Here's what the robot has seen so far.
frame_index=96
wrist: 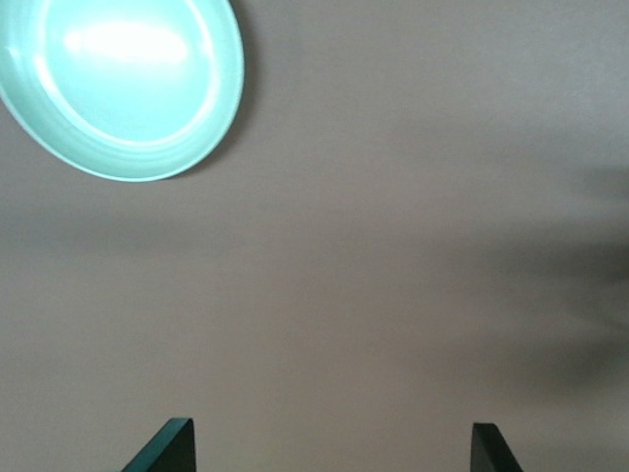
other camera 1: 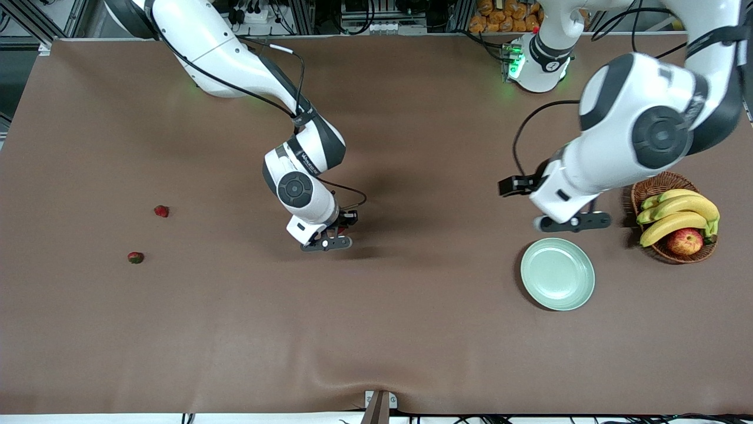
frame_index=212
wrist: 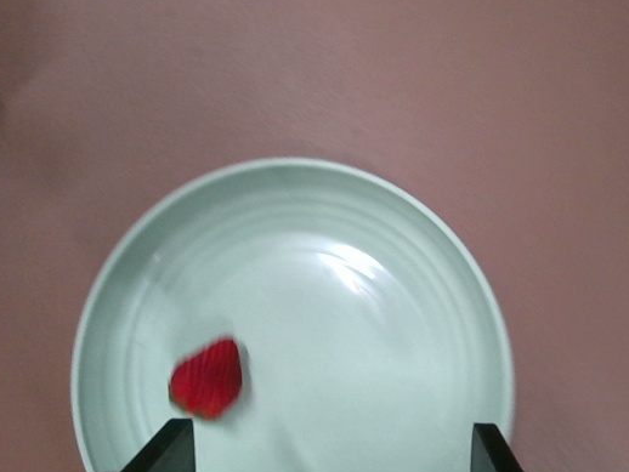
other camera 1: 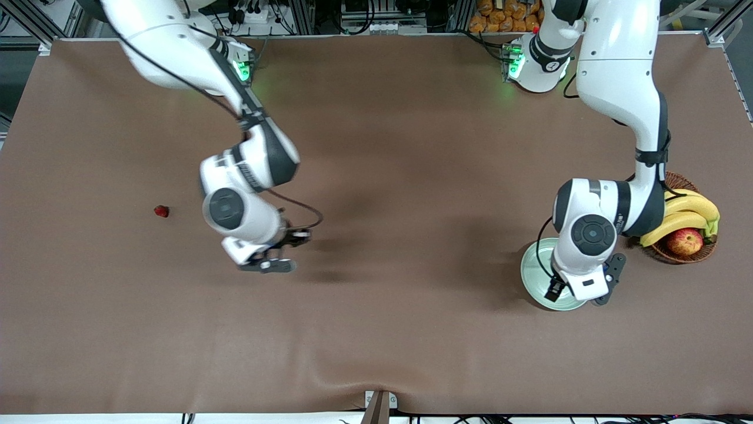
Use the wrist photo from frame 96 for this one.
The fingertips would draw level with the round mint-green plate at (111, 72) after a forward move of 24 cm.
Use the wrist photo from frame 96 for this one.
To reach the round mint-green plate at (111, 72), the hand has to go left.
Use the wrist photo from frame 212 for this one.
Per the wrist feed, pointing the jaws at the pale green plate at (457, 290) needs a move up.
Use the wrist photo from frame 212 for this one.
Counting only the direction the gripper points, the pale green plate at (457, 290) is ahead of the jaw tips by 5 cm.
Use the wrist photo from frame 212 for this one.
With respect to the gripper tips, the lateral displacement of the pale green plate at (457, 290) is 5 cm to the right.
